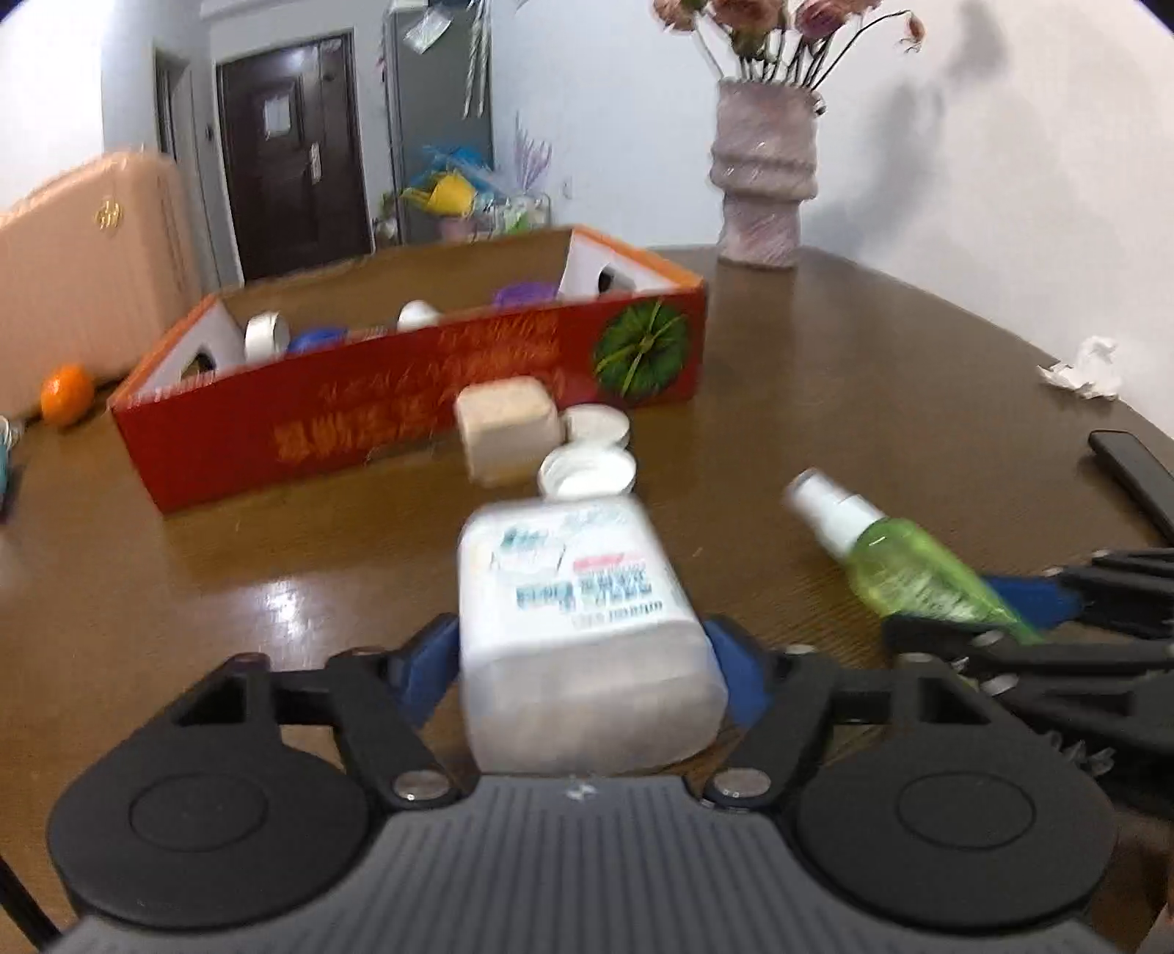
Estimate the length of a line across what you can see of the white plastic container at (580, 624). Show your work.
Actual span ≈ 5.7 cm
Opposite edges: (459, 644), (703, 630)
Span in the image = √((703 − 459)² + (644 − 630)²) = 244 px
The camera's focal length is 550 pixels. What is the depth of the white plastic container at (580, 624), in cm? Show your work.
Depth = focal length × actual span / span in the image = 550 × 5.7 / 244 = 12.8 cm
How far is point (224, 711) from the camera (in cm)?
7.4
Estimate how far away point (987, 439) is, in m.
0.279
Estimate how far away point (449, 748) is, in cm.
14.3
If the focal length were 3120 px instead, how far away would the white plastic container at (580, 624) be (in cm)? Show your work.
Depth = focal length × actual span / span in the image = 3120 × 5.7 / 244 = 72.9 cm
